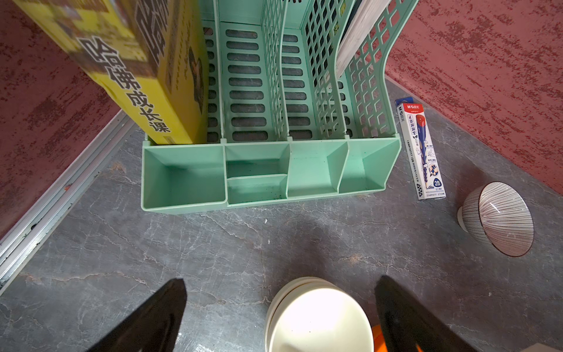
> How much more forward travel do the fingers need to be level with the yellow book at column 135, row 43? Measure in metres. No need to be exact.
0.06 m
> How much more forward travel do the fingers need to be level with the mint-green plastic file rack at column 309, row 108? Measure in metres. No need to be exact.
0.31 m
> How far is the yellow book at column 135, row 43 laterally from where the fingertips are? Measure in metres. No need to be exact.
0.08 m to the left
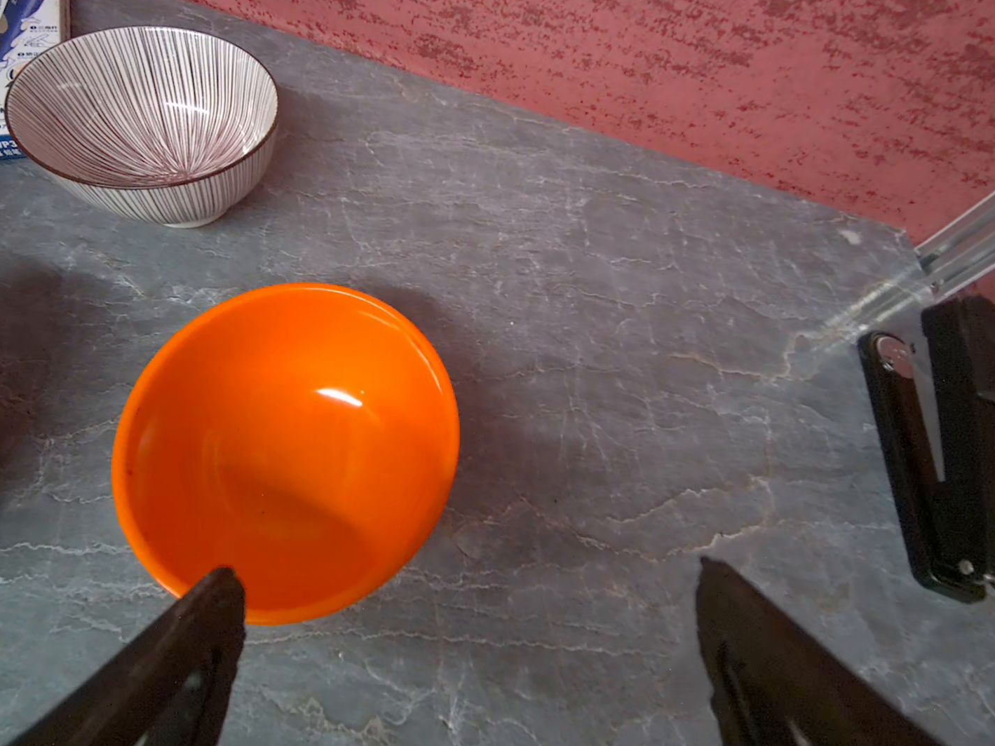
> How much more forward travel do the fingers need to be level with the cream bowl at column 139, row 109? Measure in metres. No need to be exact.
0.22 m
> How much more forward travel do the fingers need to be level with the round orange bowl at column 289, row 436? Measure in metres. No need to be exact.
0.10 m
> How far is the cream bowl at column 139, row 109 laterally from where the fingertips are? Measure in metres. No need to be exact.
0.18 m to the left
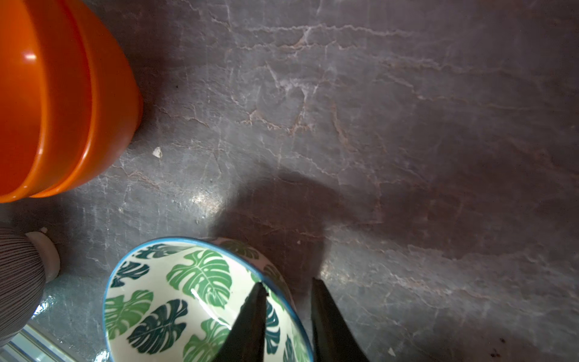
> How much more forward travel do the fingers need to be level with the leaf bowl at column 179, row 285? Measure in metres. No need to be exact.
0.03 m
> How far is the orange bowl at column 45, row 79 laterally from where the fingertips are? Measure in metres. No need to be exact.
0.10 m to the left
